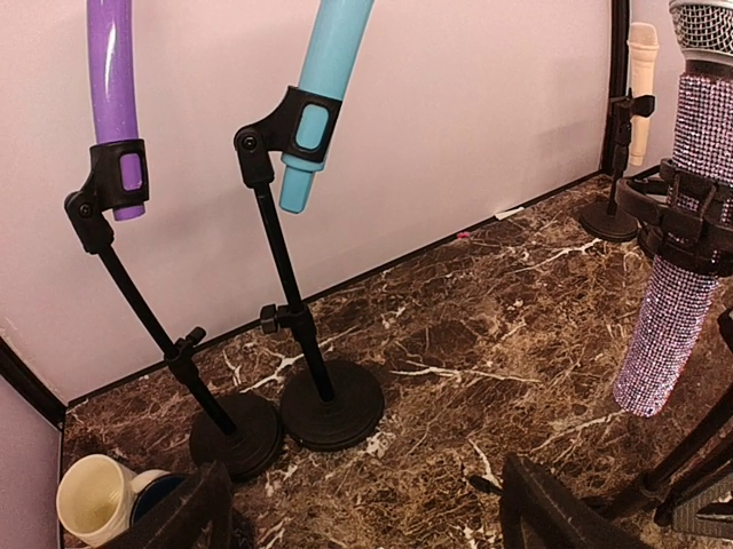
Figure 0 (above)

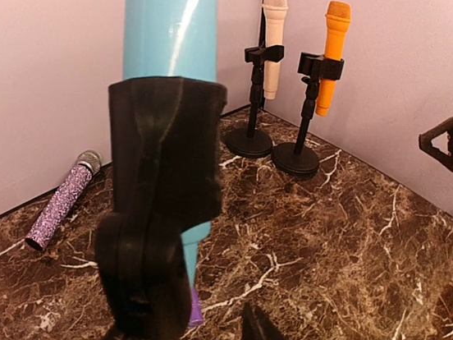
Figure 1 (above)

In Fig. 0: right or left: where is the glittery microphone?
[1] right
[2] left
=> [1]
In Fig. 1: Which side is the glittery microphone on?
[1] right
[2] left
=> [2]
